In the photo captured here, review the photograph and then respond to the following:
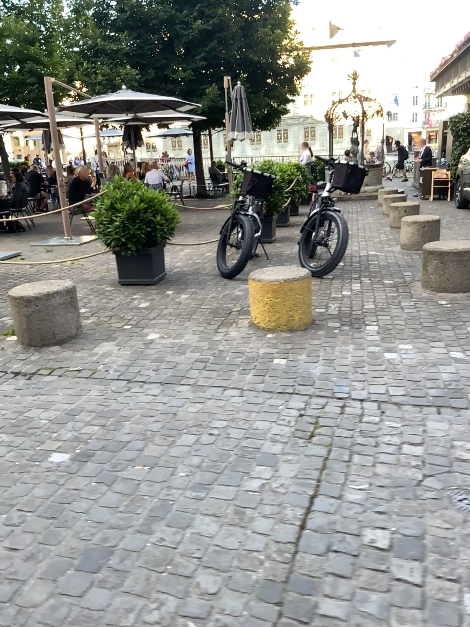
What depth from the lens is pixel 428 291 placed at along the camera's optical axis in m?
4.80

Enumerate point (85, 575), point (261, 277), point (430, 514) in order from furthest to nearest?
point (261, 277) > point (430, 514) > point (85, 575)

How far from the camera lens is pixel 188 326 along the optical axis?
4.29 metres

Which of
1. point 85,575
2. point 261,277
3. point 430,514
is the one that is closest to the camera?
point 85,575

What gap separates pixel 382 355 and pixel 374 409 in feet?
2.61

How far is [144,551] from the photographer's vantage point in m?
1.79

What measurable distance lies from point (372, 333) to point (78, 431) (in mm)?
2244

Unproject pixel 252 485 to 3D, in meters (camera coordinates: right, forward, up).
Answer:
(0.07, 2.14, -0.73)

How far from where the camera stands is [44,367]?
3602 mm

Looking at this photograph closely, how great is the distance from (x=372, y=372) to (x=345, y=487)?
1.26 metres

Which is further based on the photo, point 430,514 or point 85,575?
point 430,514

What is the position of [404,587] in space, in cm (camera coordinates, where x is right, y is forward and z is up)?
(52, 159, -86)

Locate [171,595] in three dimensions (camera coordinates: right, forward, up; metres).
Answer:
(-0.19, 1.61, -0.89)

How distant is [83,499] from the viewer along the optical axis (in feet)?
6.85

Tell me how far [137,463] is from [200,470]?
0.30 metres

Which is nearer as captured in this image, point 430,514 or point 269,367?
point 430,514

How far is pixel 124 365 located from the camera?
11.7ft

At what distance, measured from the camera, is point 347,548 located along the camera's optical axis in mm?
1755

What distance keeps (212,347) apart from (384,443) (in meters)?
1.63

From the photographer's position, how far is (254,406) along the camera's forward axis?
9.39 ft

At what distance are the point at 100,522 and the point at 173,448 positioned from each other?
0.57m

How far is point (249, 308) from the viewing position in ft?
13.2
